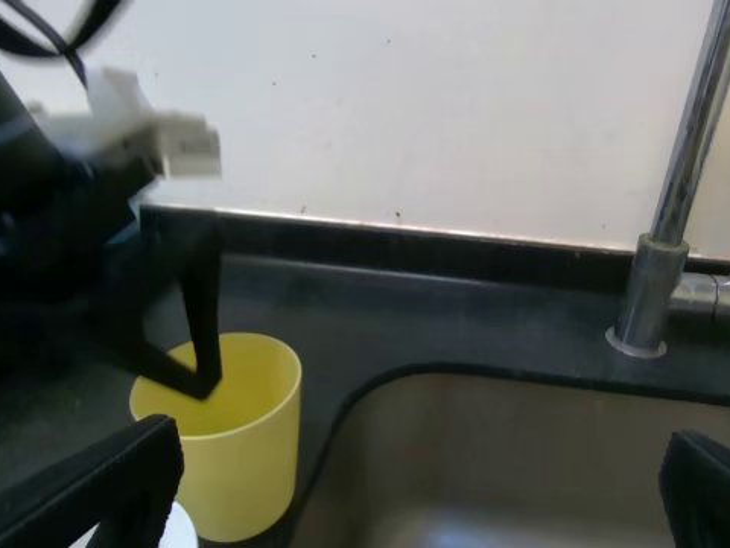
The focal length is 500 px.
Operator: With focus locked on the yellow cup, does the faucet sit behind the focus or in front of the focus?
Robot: Behind the focus.
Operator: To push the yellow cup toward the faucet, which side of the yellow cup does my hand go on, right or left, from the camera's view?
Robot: Left.
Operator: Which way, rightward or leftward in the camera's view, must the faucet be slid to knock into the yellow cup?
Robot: Leftward.
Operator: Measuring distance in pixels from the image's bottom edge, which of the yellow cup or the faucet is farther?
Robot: The faucet.
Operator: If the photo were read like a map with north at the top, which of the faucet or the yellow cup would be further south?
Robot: The yellow cup.
